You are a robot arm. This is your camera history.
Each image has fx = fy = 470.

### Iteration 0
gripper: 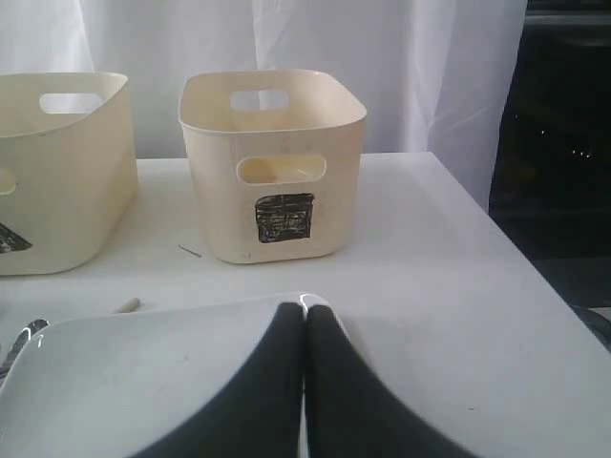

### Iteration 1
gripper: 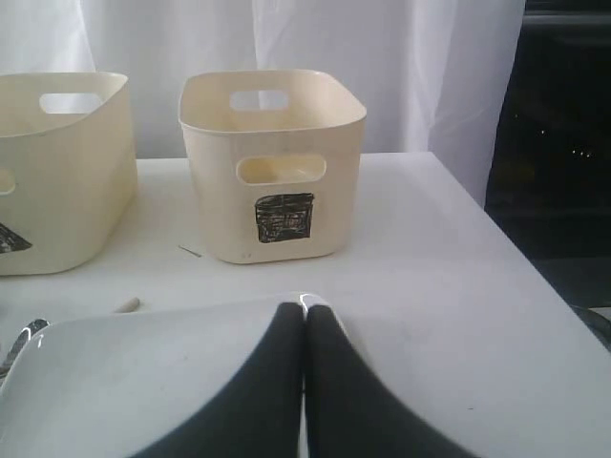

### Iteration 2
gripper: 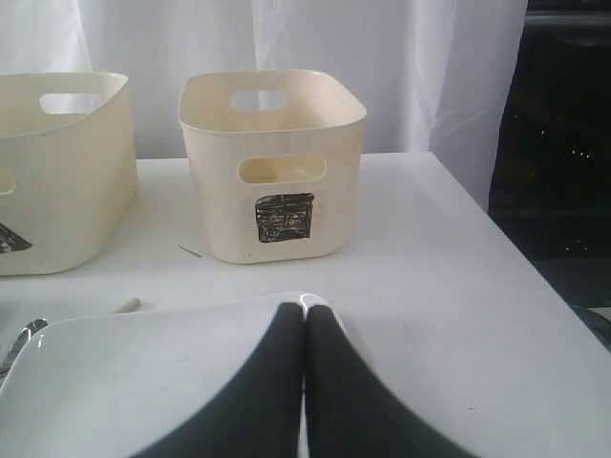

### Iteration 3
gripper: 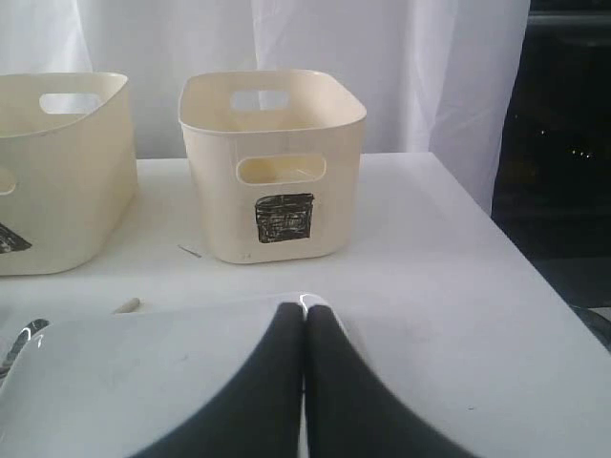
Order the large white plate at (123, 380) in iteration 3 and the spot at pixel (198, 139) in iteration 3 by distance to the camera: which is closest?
large white plate at (123, 380) in iteration 3

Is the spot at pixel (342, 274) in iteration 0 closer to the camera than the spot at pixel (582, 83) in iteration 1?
yes

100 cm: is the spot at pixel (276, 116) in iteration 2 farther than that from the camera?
no

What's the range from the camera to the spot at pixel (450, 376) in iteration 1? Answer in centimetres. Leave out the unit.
34.6

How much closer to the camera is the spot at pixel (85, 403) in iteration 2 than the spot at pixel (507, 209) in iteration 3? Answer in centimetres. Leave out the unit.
104.2

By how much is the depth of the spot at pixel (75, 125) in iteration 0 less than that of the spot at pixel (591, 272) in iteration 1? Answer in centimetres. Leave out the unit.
104.5

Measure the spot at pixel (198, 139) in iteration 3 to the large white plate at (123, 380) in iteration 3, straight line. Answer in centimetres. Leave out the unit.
19.4

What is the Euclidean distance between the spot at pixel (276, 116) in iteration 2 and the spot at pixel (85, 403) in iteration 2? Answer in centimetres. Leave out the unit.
41.9

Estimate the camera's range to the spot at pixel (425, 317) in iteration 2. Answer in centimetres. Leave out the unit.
40.4

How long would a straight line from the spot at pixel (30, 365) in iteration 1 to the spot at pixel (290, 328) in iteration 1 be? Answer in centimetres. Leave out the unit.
30.9

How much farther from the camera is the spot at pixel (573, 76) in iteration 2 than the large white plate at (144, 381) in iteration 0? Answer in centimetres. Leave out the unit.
84.8

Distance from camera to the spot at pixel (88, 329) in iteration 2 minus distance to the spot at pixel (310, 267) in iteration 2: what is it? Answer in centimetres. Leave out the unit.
-10.5

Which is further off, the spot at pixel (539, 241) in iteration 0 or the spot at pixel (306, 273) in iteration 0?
spot at pixel (539, 241) in iteration 0

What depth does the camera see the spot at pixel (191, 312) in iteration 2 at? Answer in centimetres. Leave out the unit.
39.2

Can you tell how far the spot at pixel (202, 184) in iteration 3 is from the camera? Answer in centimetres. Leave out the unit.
43.0

